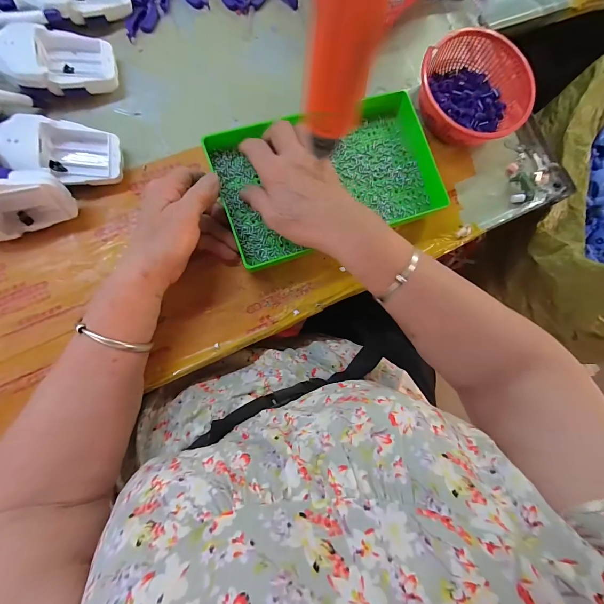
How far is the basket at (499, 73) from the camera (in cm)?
38.2
